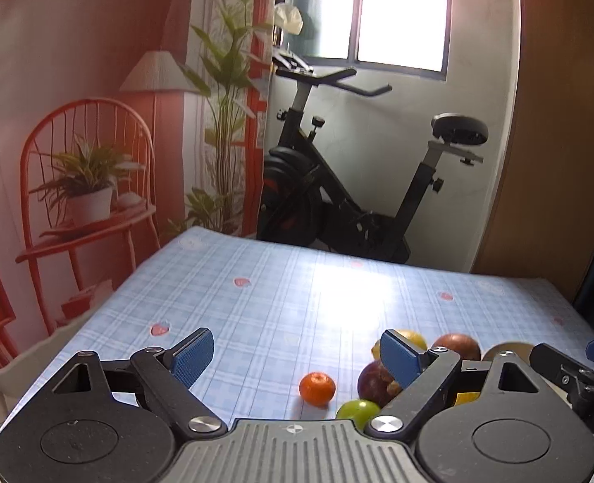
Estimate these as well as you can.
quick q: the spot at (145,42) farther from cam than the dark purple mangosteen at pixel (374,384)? Yes
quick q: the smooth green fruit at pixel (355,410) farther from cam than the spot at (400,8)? No
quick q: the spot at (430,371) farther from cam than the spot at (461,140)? No
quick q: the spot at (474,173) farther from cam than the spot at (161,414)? Yes
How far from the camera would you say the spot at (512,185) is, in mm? 615
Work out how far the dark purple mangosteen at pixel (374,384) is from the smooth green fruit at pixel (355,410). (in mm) 39
